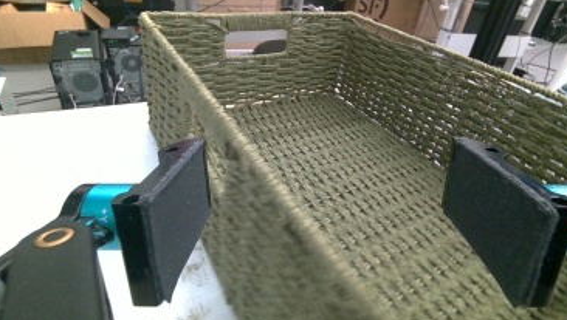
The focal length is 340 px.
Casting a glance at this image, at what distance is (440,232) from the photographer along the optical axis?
0.280m

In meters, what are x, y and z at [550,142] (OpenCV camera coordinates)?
(0.229, -0.015, 0.276)

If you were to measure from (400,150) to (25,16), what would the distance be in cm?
236.6

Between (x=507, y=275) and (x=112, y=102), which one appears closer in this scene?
(x=507, y=275)

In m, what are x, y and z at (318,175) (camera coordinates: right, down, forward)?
(0.034, 0.015, 0.330)

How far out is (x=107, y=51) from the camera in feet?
4.793

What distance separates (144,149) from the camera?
0.352 meters

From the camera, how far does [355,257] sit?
254 millimetres

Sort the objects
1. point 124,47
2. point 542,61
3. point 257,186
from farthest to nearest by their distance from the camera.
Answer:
point 542,61, point 124,47, point 257,186

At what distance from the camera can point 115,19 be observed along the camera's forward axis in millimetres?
2426

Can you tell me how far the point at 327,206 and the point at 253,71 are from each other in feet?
0.666

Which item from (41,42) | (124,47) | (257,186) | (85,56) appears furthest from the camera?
(41,42)

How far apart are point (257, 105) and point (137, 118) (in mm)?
146

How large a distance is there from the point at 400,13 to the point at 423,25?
0.926 ft

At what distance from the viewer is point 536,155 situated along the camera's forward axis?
286mm

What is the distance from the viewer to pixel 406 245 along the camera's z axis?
0.875 ft

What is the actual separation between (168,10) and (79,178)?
2.582 meters

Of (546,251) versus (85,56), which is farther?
(85,56)

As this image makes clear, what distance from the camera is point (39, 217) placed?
10.56 inches

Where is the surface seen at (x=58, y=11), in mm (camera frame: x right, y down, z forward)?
(-1316, -870, 1993)

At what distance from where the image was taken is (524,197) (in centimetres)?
6.8

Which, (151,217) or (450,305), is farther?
(450,305)

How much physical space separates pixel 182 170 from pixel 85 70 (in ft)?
4.758
